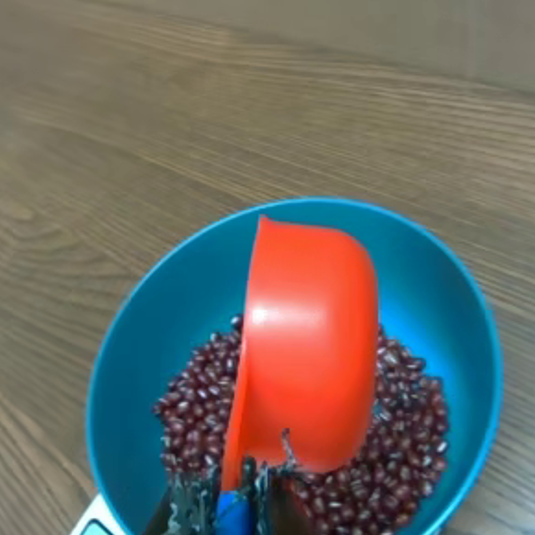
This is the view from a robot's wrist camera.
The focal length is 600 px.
Operator: Which side should I shove the blue bowl at (x=185, y=299) from, left or right, so it slides out of the frame across the more distant side edge?
Robot: Left.
Operator: If a hook dragged the blue bowl at (x=185, y=299) horizontally until it lined up with the picture's centre, would it move right or left?
Robot: Right.
